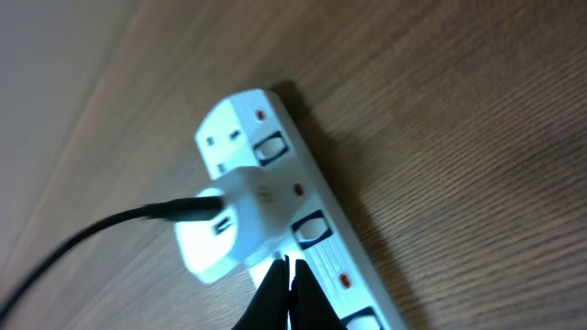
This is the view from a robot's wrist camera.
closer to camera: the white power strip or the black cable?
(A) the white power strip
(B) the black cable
B
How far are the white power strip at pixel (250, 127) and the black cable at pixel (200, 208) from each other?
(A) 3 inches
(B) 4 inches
A
